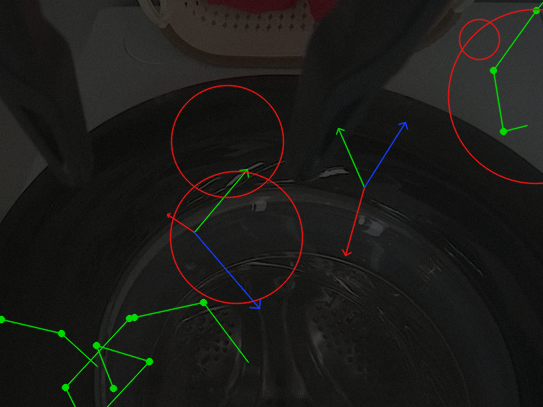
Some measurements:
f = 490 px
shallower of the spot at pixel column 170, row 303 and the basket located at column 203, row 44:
The spot at pixel column 170, row 303
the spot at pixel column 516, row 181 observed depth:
17.1 inches
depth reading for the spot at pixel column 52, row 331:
13.9 inches
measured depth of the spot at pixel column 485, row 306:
16.6 inches
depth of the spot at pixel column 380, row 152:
17.9 inches
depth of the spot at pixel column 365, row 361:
17.1 inches
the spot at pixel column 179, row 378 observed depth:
15.7 inches
